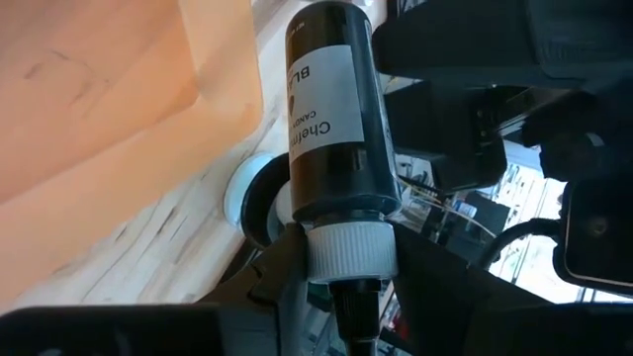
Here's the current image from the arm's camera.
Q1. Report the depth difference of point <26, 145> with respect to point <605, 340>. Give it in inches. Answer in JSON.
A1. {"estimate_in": 6.4}

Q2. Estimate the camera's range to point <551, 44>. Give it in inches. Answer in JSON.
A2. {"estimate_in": 3.1}

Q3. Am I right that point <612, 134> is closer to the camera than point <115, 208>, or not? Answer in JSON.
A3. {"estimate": true}

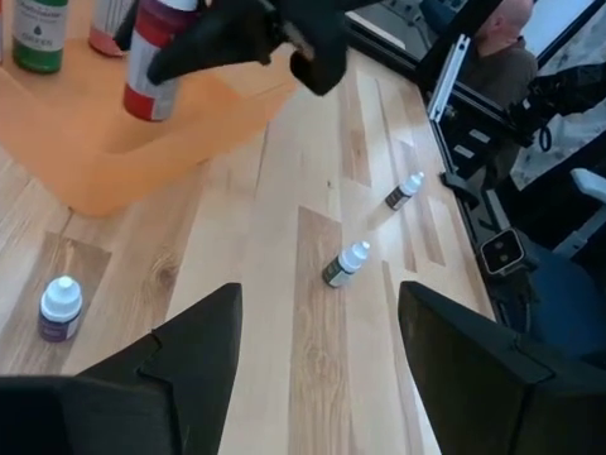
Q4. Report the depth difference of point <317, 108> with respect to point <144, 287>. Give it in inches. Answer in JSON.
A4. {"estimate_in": 10.5}

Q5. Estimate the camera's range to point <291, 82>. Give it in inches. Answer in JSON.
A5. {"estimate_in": 15.0}

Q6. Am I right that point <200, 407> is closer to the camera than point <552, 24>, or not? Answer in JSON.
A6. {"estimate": true}

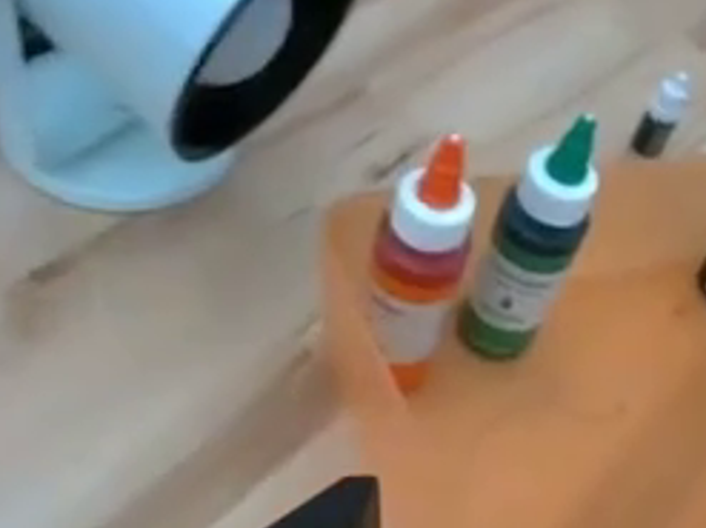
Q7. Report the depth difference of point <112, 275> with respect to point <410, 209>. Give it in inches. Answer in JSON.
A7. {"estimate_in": 3.4}

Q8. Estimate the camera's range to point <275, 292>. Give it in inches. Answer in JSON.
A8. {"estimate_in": 16.0}

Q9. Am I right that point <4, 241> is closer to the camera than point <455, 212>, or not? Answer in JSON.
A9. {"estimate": false}

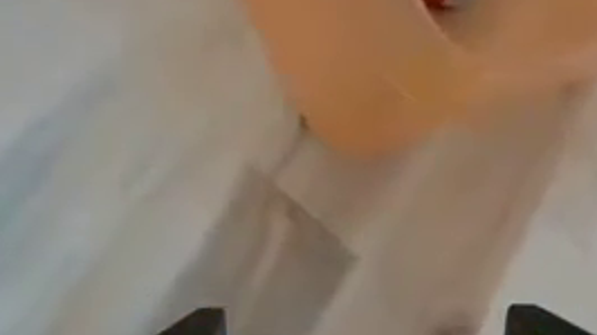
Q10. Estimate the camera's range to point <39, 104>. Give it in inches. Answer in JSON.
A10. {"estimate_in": 7.2}

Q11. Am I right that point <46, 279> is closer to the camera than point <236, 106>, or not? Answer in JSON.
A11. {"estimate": true}

